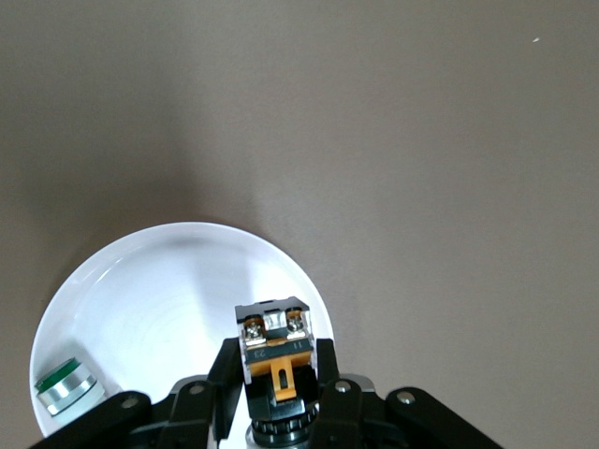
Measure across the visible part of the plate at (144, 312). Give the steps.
Actual size: about 15.9 cm
Edge pixels: (31, 359), (294, 262)
Size in the image = sqrt((294 - 31)^2 + (359 - 262)^2) = 280 px
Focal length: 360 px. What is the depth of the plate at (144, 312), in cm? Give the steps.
Depth = focal length * actual size / size in the image = 360 * 15.9 / 280 = 20.4 cm
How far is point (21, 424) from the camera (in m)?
0.221
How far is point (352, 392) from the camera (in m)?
0.114
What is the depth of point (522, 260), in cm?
28.7
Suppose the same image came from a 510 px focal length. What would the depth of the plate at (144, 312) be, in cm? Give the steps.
Depth = focal length * actual size / size in the image = 510 * 15.9 / 280 = 29.0 cm
